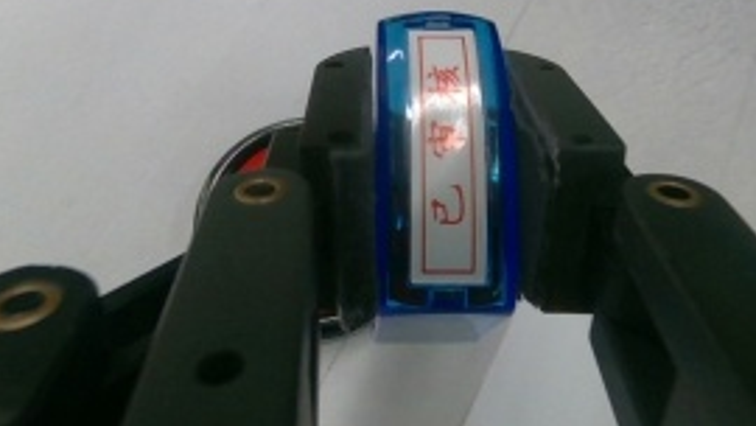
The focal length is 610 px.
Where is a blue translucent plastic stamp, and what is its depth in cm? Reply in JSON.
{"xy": [446, 248], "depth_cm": 9.4}
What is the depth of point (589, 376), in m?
0.182
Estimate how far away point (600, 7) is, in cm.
24.6
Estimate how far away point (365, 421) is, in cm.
16.9
